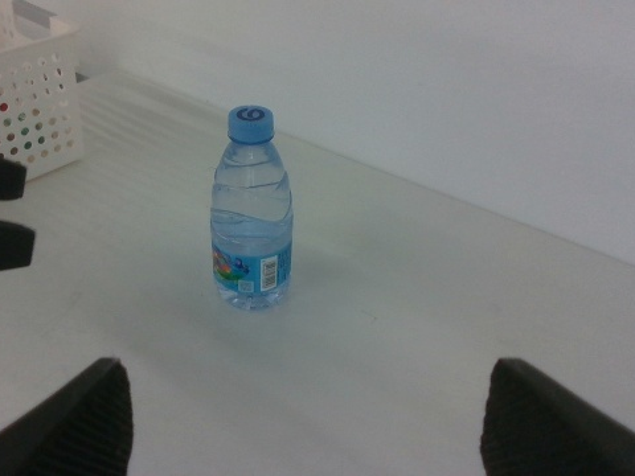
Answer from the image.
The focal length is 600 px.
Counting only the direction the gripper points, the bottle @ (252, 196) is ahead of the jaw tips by 31.0 centimeters.
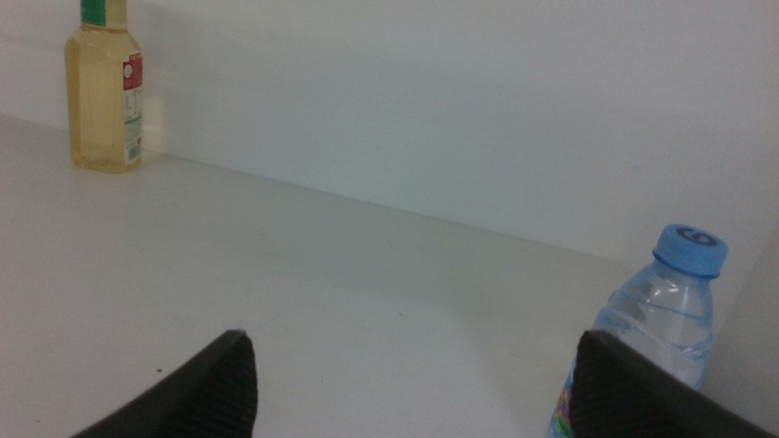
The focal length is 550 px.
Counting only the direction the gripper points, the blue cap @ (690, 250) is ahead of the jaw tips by 13.3 centimeters.
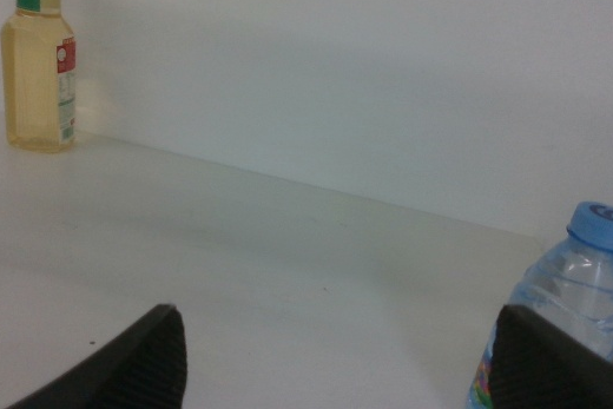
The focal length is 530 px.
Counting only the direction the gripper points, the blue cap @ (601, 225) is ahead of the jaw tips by 13.5 centimeters.
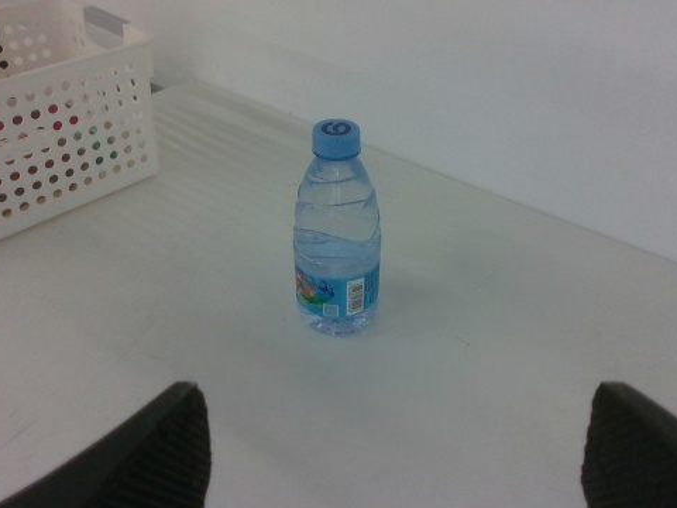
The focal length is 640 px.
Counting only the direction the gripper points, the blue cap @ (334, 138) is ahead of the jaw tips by 30.3 centimeters.
